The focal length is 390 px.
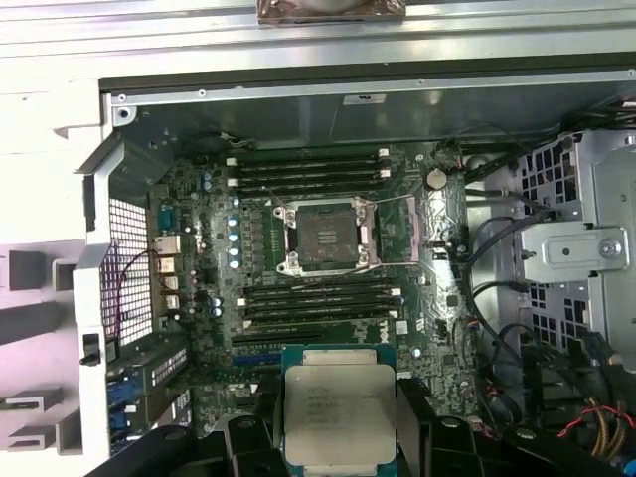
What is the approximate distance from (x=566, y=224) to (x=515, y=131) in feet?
0.382

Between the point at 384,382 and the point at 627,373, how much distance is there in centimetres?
27.2

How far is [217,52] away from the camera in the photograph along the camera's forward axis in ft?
1.374

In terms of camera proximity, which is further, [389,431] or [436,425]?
[389,431]

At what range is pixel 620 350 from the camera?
31.3 cm

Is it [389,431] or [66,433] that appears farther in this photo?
[66,433]

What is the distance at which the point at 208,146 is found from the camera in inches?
14.57

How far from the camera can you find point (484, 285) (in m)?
0.400

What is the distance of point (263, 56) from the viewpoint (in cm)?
42.0

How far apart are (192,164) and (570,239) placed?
1.147ft

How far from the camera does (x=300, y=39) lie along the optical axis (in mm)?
422

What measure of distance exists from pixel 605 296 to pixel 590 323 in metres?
0.025

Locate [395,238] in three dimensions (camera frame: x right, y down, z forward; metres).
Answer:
(0.078, -0.005, 0.396)

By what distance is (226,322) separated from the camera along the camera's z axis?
1.276 ft

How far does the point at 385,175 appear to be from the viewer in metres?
0.379

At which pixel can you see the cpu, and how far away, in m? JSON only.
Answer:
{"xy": [338, 402], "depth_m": 0.146}

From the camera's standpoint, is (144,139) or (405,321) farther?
(405,321)

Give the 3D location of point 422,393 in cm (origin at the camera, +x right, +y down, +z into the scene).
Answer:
(3.6, 5.1, 13.3)

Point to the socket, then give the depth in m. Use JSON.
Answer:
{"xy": [327, 238], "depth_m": 0.392}
